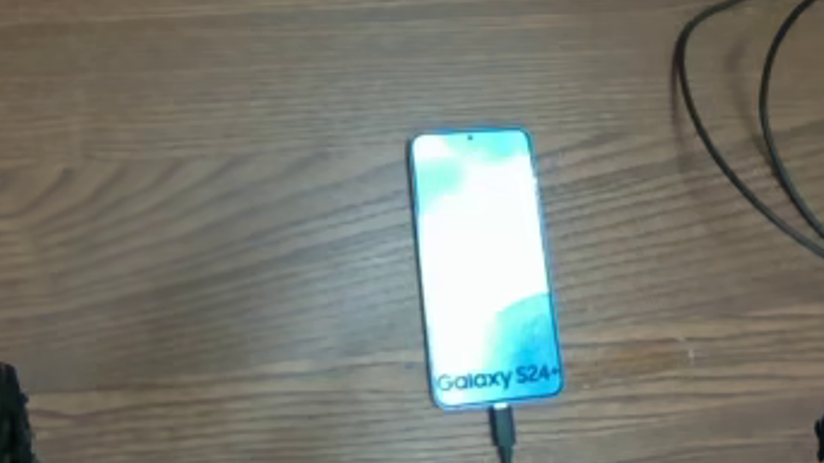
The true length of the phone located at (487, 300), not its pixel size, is 156 millimeters.
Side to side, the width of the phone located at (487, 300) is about 74 millimeters.
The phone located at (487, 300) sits 451 millimeters from the camera.
